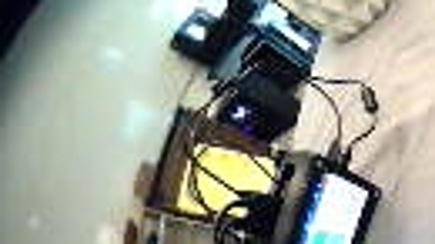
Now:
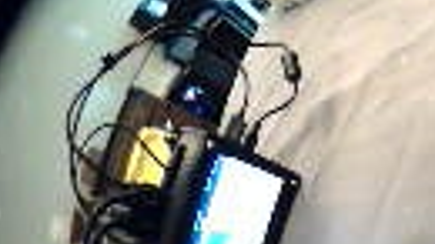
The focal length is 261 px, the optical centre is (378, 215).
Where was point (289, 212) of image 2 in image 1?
[371, 217]
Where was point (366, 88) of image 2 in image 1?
[430, 117]
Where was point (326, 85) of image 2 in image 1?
[395, 114]
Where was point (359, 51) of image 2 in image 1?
[419, 83]
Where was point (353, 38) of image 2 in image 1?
[411, 71]
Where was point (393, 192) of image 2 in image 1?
out of view
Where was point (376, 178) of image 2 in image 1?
out of view
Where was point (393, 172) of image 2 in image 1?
out of view
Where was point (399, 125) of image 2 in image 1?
out of view
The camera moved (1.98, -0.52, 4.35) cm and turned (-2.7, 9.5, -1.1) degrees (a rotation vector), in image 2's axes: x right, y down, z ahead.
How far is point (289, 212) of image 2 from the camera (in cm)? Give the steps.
In image 1: (371, 217)
Lens distortion: small
Corrected for the turn = (371, 217) rotated by (2.7, -9.5, 1.1) degrees = (327, 204)
Parallax in x = 327 - 289 = 38 px
Pixels from centre = 327 - 378 = -51 px
Depth = (focal length * move right - pixels from centre * move ahead) / parallax = (261 * 1.98 - (-51) * 4.35) / 38 = (516.78 - (-221.85)) / 38 = 738.63 / 38 = 19.4 cm
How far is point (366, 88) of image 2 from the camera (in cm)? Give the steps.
In image 1: (430, 117)
Lens distortion: too large to triangulate
Depth by eye ≈ 18.3 cm
